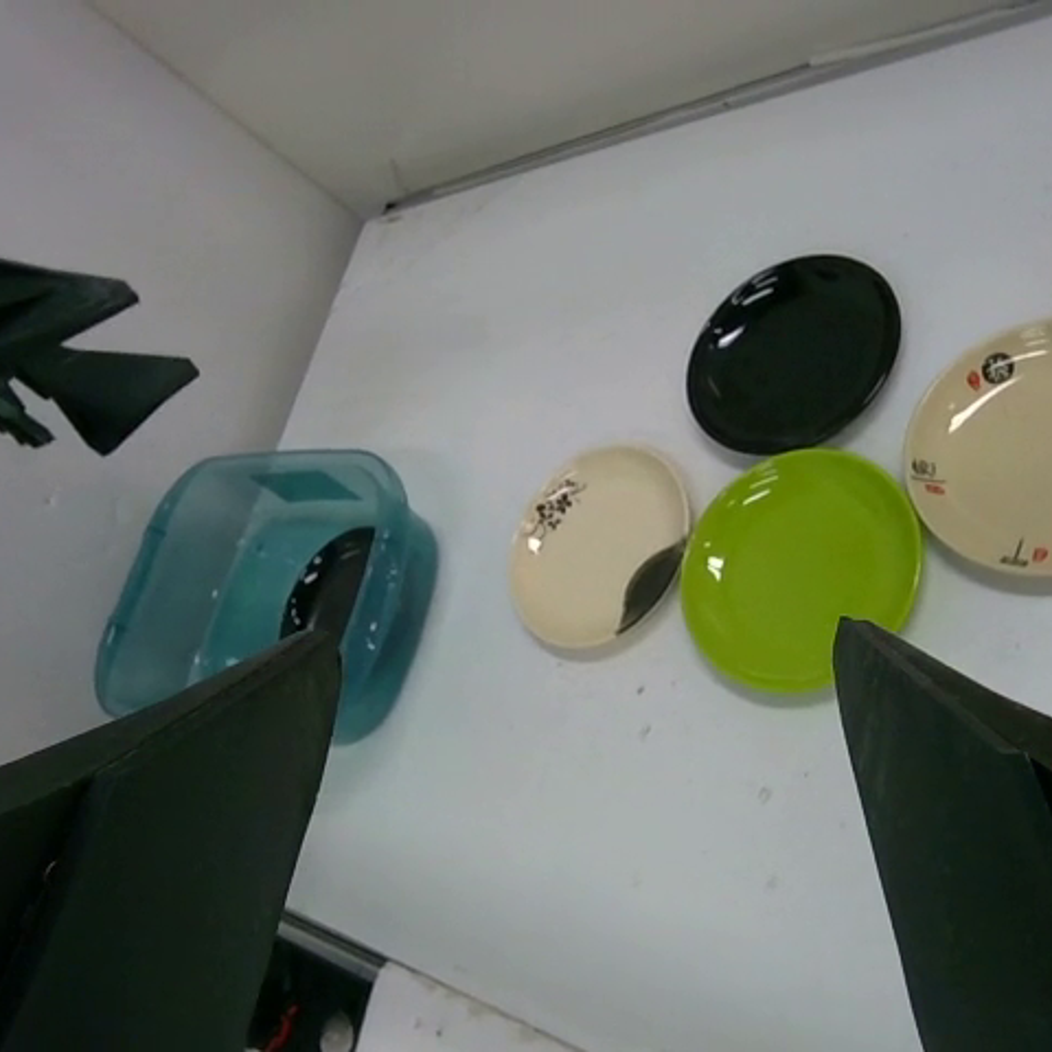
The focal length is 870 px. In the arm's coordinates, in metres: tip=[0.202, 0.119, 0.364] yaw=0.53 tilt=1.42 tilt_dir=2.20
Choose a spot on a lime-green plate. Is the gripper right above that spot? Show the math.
Lime-green plate: pixel (809, 542)
Where the gripper would land: (1014, 878)
Gap right in the picture ≈ -0.071 m
Gap up in the picture ≈ 0.195 m
Picture right, in the arm's axes = (cos(yaw), sin(yaw)) = (cos(0.53), sin(0.53)) = (0.863, 0.506)
Picture up, in the arm's axes = (-sin(yaw), cos(yaw)) = (-0.506, 0.863)
Move = gap right · picture right + gap up · picture up = -0.071 · (0.863, 0.506) + 0.195 · (-0.506, 0.863) = (-0.160, 0.132) m
Target = tip + move = (0.202, 0.119) + (-0.160, 0.132) = (0.042, 0.251) m
Distance to move = √((-0.160)² + 0.132²) = 0.207 m
Lined up (within 0.02 m)? 0.207 ≥ 0.02, so no
